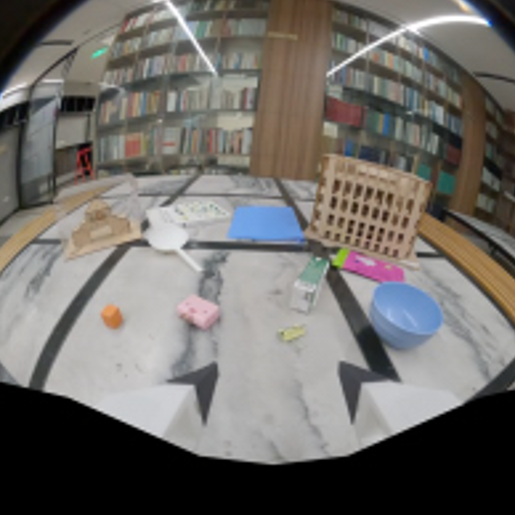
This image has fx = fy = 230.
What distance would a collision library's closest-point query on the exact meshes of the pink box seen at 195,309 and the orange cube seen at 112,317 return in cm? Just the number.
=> 11
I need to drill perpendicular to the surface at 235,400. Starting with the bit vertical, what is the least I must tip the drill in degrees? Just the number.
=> 0
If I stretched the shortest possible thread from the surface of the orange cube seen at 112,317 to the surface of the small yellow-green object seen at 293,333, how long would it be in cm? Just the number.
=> 27
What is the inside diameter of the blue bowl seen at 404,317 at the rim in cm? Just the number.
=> 14
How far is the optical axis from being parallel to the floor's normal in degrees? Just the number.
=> 61
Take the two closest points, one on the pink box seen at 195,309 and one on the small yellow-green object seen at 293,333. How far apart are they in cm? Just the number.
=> 11
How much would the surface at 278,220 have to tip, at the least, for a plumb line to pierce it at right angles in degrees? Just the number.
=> 3
